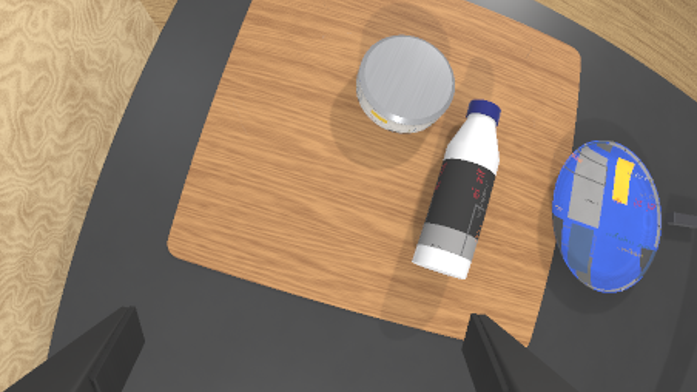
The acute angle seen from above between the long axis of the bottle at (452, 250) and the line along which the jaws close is 72°.
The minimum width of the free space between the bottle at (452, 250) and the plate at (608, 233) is 7 cm.
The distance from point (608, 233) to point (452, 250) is 20 cm.
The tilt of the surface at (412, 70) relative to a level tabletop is 0°.
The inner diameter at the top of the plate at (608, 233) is 15 cm.
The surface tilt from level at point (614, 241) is 0°.
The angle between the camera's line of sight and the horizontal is 81°.
